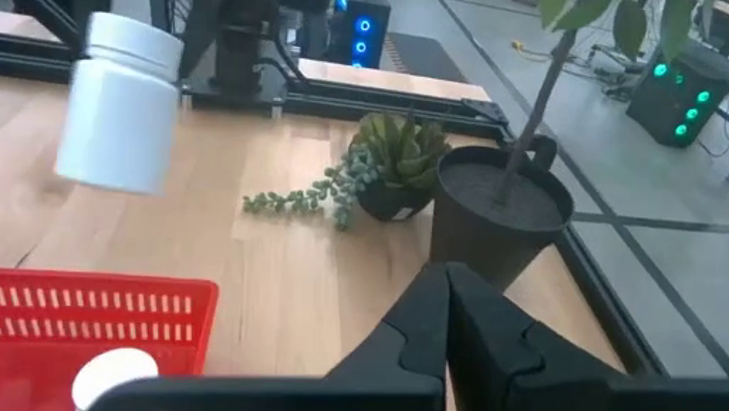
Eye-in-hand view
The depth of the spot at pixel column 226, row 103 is 595 mm.
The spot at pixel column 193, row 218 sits 433 mm from the camera.
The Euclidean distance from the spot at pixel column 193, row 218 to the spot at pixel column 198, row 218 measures 4 mm.
